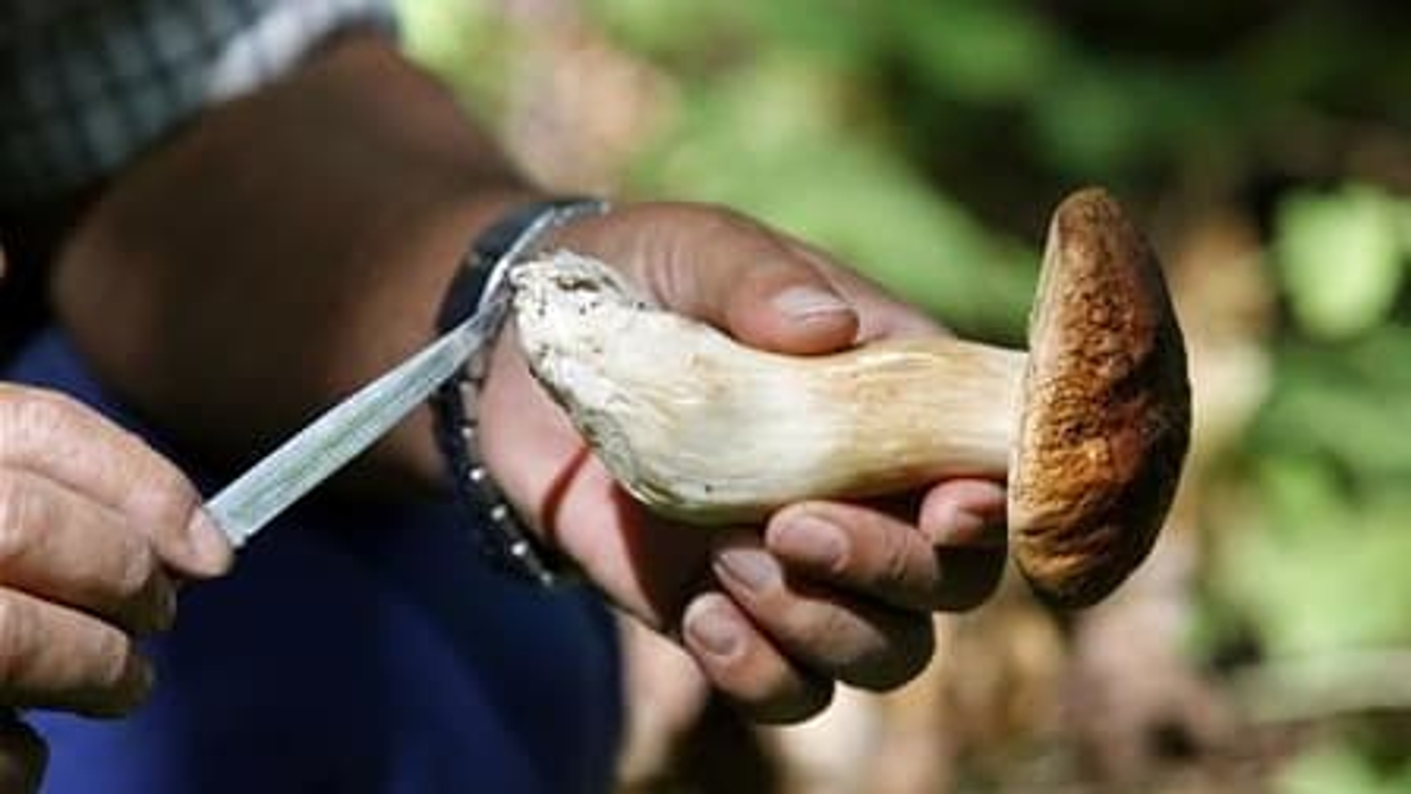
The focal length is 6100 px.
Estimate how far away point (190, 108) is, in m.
1.553
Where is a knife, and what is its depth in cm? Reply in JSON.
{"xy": [344, 430], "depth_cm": 124.0}
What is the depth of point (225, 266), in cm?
150.5
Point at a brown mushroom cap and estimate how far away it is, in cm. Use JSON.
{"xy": [1097, 408], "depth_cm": 123.1}
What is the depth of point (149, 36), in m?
1.550
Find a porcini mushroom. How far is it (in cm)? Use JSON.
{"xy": [892, 404], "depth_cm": 126.6}
